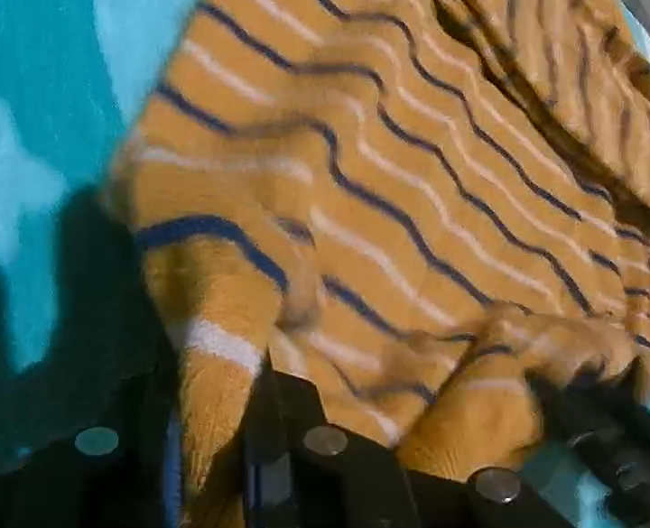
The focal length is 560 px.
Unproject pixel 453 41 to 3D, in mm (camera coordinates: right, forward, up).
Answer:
(72, 270, 113)

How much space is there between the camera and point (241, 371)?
0.10 metres

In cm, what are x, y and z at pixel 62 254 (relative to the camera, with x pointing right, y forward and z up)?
(-8.3, 16.2, 0.1)

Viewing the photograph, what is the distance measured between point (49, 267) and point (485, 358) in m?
0.17

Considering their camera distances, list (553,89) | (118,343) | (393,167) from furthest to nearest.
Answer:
(553,89), (393,167), (118,343)

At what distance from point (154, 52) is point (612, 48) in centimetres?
34.8

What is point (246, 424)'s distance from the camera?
3.52 inches

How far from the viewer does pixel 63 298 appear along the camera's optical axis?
0.16 meters

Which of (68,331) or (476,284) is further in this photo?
(476,284)

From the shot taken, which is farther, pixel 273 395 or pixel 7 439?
pixel 7 439

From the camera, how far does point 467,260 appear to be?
0.25 m

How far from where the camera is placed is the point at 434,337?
231mm

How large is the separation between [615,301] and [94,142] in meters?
0.32

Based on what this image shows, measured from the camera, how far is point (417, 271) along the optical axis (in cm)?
23.3

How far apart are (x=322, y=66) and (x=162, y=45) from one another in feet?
0.21

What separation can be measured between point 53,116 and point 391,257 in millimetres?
139

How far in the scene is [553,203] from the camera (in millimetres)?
307

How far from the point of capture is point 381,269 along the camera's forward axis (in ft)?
0.72

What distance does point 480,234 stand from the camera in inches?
10.42

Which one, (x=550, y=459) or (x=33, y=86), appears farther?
(x=550, y=459)

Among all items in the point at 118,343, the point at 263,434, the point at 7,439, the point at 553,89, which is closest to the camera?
the point at 263,434

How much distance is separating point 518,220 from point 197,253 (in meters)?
0.21

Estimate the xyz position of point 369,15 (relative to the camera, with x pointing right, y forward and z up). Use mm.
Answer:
(24, 233, 111)
